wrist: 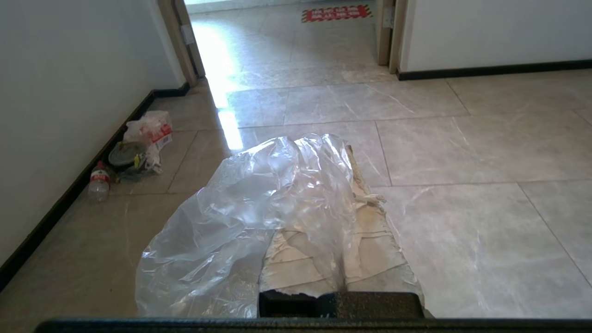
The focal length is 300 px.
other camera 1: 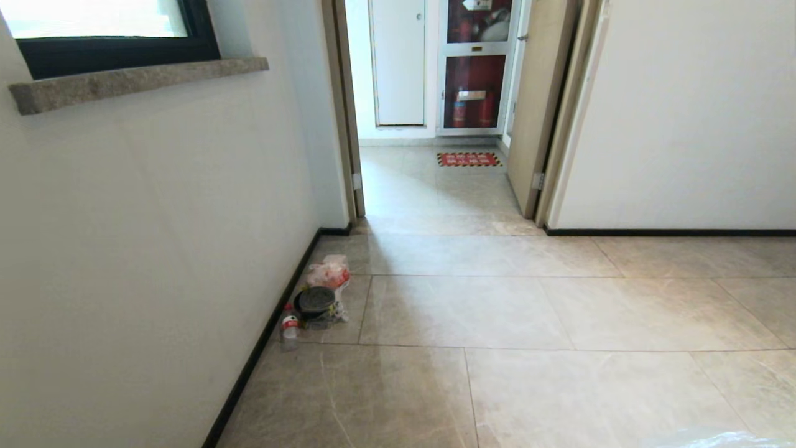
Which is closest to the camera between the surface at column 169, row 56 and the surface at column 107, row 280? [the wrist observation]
Of the surface at column 169, row 56 and the surface at column 107, row 280, nearest the camera position is the surface at column 107, row 280.
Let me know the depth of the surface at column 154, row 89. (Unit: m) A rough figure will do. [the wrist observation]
The range from the camera to the surface at column 154, row 89 is 1.67 metres.
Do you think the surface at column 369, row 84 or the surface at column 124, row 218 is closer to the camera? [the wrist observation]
Comparing how far the surface at column 369, row 84 and the surface at column 124, row 218 are from the camera, the nearer is the surface at column 124, row 218.
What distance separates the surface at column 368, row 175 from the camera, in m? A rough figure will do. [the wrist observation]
The range from the camera to the surface at column 368, row 175 is 1.07 metres.
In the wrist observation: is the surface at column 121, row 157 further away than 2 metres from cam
Nope.
